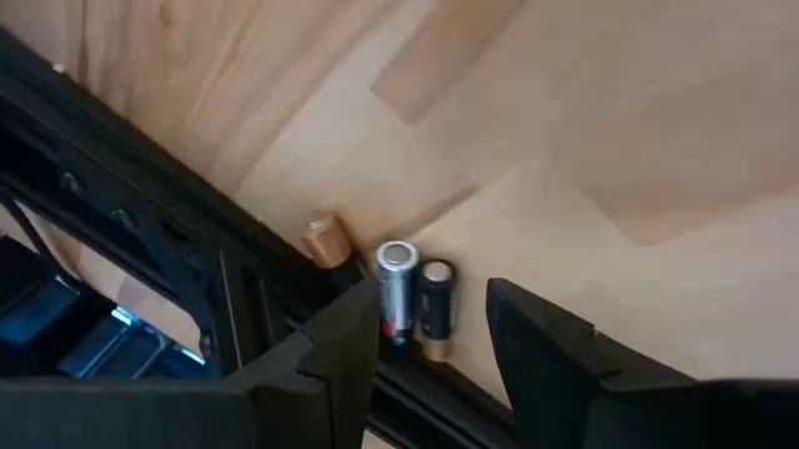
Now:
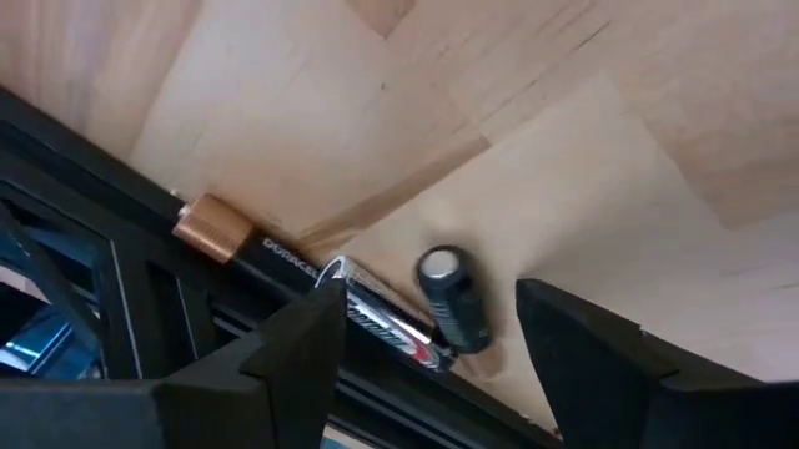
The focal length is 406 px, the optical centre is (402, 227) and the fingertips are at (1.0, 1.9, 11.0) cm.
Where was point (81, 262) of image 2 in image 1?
[193, 264]
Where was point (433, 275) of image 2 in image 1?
[432, 277]
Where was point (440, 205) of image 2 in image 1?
[445, 229]
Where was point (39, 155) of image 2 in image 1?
[178, 190]
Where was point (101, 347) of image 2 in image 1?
[214, 331]
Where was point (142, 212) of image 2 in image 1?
[240, 231]
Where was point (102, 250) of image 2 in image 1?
[213, 256]
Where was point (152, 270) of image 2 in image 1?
[244, 271]
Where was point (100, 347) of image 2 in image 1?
[211, 326]
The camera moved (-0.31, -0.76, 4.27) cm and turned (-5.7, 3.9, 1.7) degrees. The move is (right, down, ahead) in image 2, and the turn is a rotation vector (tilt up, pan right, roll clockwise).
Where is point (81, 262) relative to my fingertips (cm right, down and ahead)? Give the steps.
In image 1: (193, 264)
Lens distortion: small
Corrected for the turn = (193, 264) rotated by (5.7, -3.9, -1.7) degrees = (159, 231)
Disparity in x = 159 − 81 = 78 px
Pixels from centre = 159 − 402 = -243 px
Depth = (focal length × move right − pixels from centre × move ahead) ÷ disparity = (406 × (-0.31) − (-243) × 4.27) ÷ 78 = (-125.86 − (-1037.61)) ÷ 78 = 911.75 ÷ 78 = 11.7 cm
Right of the camera = (x − centre x) × depth ÷ focal length = (81 − 402) × 11.7 ÷ 406 = -9.3 cm
Down from the camera = (y − centre y) × depth ÷ focal length = (262 − 227) × 11.7 ÷ 406 = 1.0 cm
Offset = (right, down, depth) − fingertips = (-9.3, 1.0, 11.7) − (1.0, 1.9, 11.0) = (-10.3, -0.9, 0.7) cm
Between the fingers? no
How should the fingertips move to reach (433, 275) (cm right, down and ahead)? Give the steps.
In image 1: (432, 277)
Lens distortion: small
Corrected for the turn = (432, 277) rotated by (5.7, -3.9, -1.7) degrees = (405, 236)
Disparity in y = 236 − 275 = -39 px
Pixels from centre = 236 − 227 = 9 px
Depth = (focal length × move down − pixels from centre × move ahead) ÷ disparity = (406 × (-0.76) − 9 × 4.27) ÷ (-39) = (-308.56 − 38.43) ÷ (-39) = -346.99 ÷ (-39) = 8.9 cm
Right of the camera = (x − centre x) × depth ÷ focal length = (433 − 402) × 8.9 ÷ 406 = 0.7 cm
Down from the camera = (y − centre y) × depth ÷ focal length = (275 − 227) × 8.9 ÷ 406 = 1.1 cm
Offset = (right, down, depth) − fingertips = (0.7, 1.1, 8.9) − (1.0, 1.9, 11.0) = (-0.3, -0.8, -2.1) cm
Between the fingers? maybe
